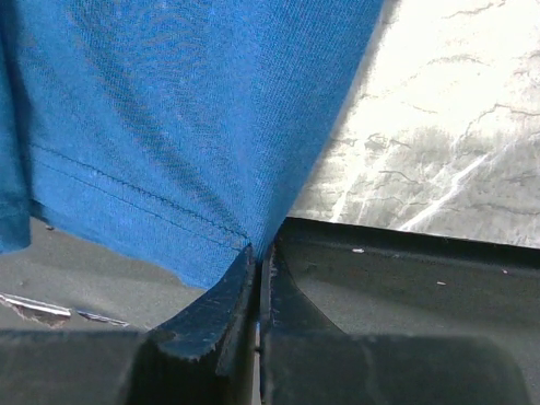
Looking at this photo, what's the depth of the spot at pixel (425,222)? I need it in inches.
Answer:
About 4.9 in
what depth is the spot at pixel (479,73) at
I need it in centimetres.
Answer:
About 9.8 cm
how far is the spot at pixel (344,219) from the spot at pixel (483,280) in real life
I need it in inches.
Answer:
About 1.8 in
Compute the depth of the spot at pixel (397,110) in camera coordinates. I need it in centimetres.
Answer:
About 10.9 cm
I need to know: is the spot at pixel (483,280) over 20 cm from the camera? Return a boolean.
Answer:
False
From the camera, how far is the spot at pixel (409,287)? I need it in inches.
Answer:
About 5.4 in
